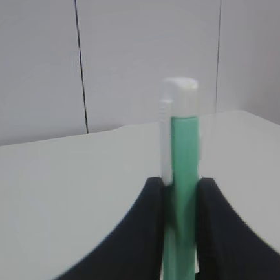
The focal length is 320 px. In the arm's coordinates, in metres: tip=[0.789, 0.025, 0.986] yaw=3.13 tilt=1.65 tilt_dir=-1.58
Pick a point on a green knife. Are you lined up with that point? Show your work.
Green knife: pixel (184, 187)
Spot straight below the gripper: (181, 202)
Gap right in the picture ≈ 0.000 m
Gap up in the picture ≈ -0.005 m, ignoring height (the point only appears above the landing spot because of the viewpoint)
Picture right, in the arm's axes = (cos(yaw), sin(yaw)) = (cos(3.13), sin(3.13)) = (-1.000, 0.012)
Picture up, in the arm's axes = (-sin(yaw), cos(yaw)) = (-0.012, -1.000)
Move = gap right · picture right + gap up · picture up = 0.000 · (-1.000, 0.012) + (-0.005) · (-0.012, -1.000) = (0.000, 0.005) m
Goal = tip + move = (0.789, 0.025) + (0.000, 0.005) = (0.789, 0.030) m
Distance to move = √(0.000² + 0.005²) = 0.005 m
Lined up (within 0.02 m)? 0.005 < 0.02, so yes
